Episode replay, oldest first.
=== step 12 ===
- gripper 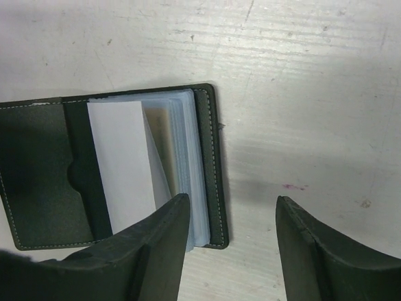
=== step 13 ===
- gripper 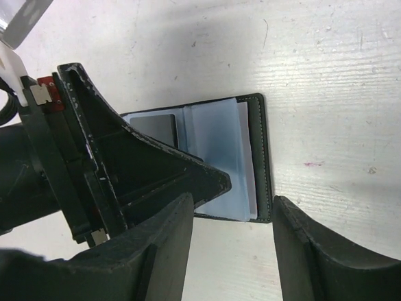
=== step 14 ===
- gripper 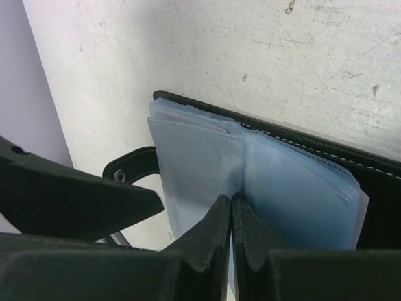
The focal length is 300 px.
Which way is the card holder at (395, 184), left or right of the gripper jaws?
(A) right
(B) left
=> A
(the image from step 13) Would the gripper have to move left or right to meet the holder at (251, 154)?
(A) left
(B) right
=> B
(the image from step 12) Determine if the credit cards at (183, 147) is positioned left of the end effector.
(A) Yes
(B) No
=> A
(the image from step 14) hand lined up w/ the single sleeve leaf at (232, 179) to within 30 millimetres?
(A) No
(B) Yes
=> B
